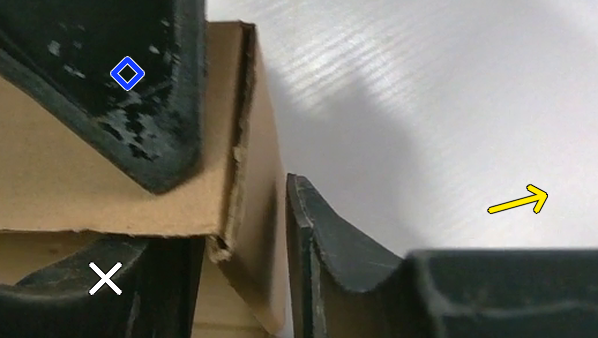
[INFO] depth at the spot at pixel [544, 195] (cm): 18.3
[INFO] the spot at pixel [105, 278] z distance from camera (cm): 7.4
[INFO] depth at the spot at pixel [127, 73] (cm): 7.9
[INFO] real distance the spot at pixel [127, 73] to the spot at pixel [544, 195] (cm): 15.6
